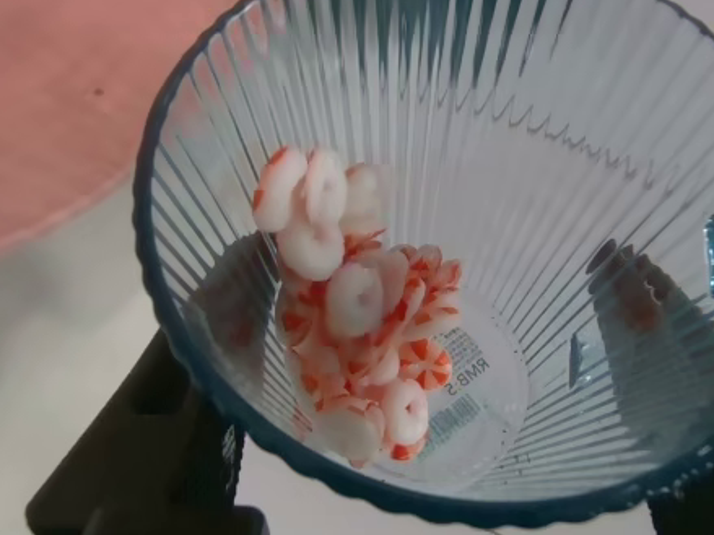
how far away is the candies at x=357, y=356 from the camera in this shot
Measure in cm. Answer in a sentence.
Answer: The estimated depth of the candies at x=357, y=356 from the camera is 12.9 centimetres.
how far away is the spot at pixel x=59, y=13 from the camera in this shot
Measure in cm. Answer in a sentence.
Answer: The estimated depth of the spot at pixel x=59, y=13 from the camera is 11.3 centimetres.
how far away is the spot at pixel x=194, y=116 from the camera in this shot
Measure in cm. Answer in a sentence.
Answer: The estimated depth of the spot at pixel x=194, y=116 from the camera is 9.4 centimetres.
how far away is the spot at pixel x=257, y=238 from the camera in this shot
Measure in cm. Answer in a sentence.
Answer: The estimated depth of the spot at pixel x=257, y=238 from the camera is 11.8 centimetres.
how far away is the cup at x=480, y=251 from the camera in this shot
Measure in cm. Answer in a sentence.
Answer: The estimated depth of the cup at x=480, y=251 from the camera is 15.0 centimetres.
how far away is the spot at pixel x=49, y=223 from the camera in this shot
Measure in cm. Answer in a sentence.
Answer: The estimated depth of the spot at pixel x=49, y=223 from the camera is 9.2 centimetres.
